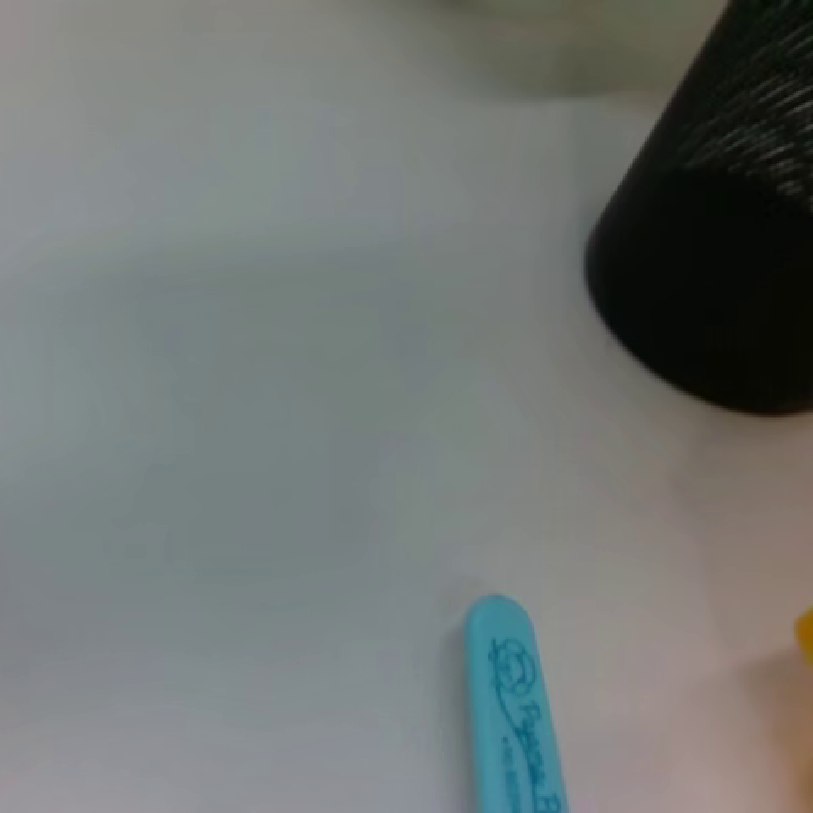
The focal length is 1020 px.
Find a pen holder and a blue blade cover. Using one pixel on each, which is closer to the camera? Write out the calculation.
Pen holder: pixel (712, 253), depth ≈ 23.4 cm
Blue blade cover: pixel (519, 712), depth ≈ 19.5 cm
Compare the depths: 19.5 < 23.4
Closer: blue blade cover
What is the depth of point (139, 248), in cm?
26.5
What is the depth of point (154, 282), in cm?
26.0
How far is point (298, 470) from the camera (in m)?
0.237
